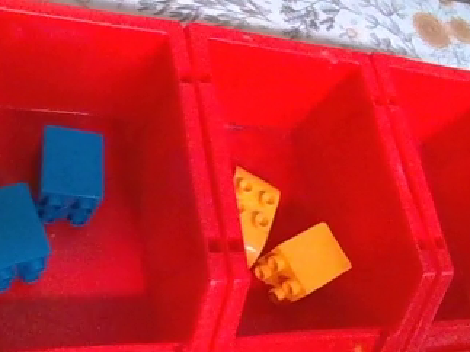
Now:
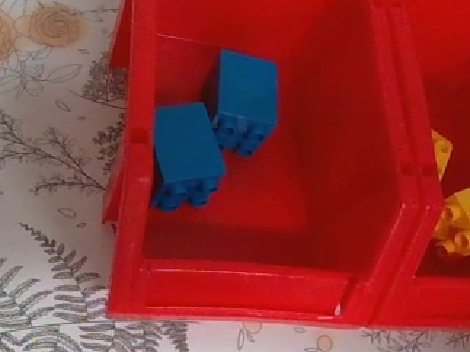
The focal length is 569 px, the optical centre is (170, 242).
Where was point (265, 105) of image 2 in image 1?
[90, 179]
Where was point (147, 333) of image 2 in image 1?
out of view
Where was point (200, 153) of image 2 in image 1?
[23, 236]
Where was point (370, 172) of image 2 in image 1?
[186, 246]
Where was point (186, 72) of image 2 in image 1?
[17, 142]
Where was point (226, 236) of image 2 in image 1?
[63, 308]
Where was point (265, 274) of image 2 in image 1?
out of view
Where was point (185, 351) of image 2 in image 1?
out of view
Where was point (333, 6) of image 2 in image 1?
[151, 77]
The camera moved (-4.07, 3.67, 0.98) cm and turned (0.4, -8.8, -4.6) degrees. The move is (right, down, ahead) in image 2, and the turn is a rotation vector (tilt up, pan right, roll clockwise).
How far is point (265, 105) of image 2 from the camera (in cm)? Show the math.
Match in image 1: (90, 179)
Lens distortion: small
Without the rotation = (90, 179) rotated by (-0.4, 8.8, 4.6) degrees = (183, 181)
Disparity in x = 183 - 265 = -82 px
Pixels from centre = 183 - 170 = 13 px
Depth = (focal length * move right - pixels from centre * move ahead) / disparity = (569 * (-4.07) - 13 * 0.98) / (-82) = (-2315.83 - 12.74) / (-82) = -2328.57 / (-82) = 28.4 cm
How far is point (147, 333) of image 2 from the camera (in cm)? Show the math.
Match in image 1: out of view, so can't triangulate
Depth: about 26.5 cm
